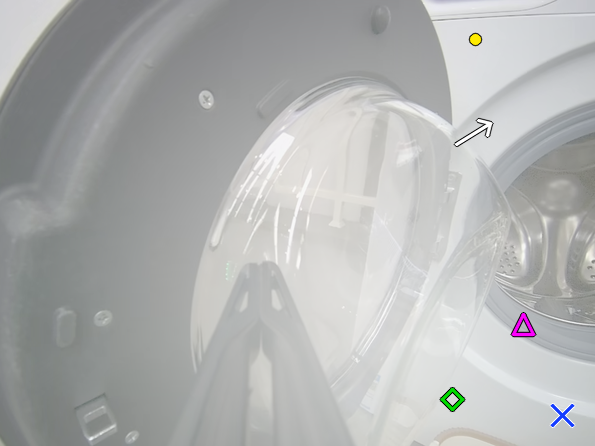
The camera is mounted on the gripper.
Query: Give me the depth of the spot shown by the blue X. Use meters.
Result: 0.439 m
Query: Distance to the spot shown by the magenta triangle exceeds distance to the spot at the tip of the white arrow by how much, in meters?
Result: 0.060 m
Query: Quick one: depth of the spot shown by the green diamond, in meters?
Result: 0.508 m
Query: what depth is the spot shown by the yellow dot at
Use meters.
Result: 0.361 m
